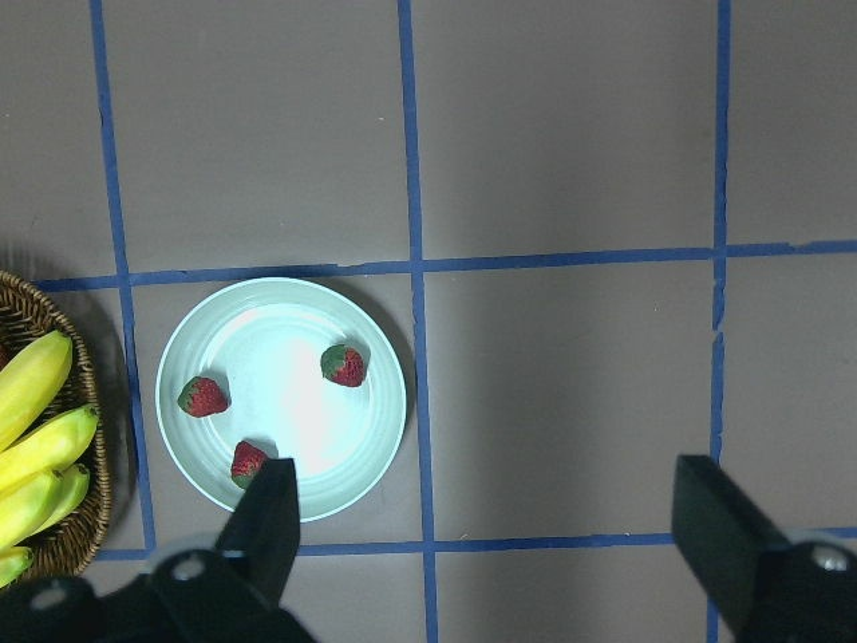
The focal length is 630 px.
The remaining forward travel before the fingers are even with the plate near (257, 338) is 34cm.
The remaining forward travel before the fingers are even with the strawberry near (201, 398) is 32cm.
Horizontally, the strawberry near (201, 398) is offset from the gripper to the left.
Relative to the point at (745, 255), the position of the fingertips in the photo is lower.
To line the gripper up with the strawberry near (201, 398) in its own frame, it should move 21cm left and 9cm down.
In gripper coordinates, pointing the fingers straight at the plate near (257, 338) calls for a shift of 17cm left and 5cm down.
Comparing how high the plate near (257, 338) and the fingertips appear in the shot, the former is higher.
